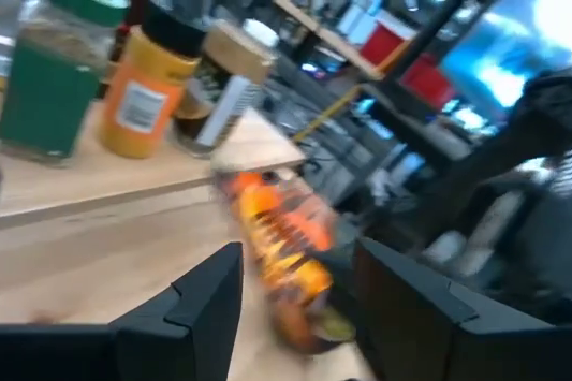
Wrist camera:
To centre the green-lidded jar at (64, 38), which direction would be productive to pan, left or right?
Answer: left
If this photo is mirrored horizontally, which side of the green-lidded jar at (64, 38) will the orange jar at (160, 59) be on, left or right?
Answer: left
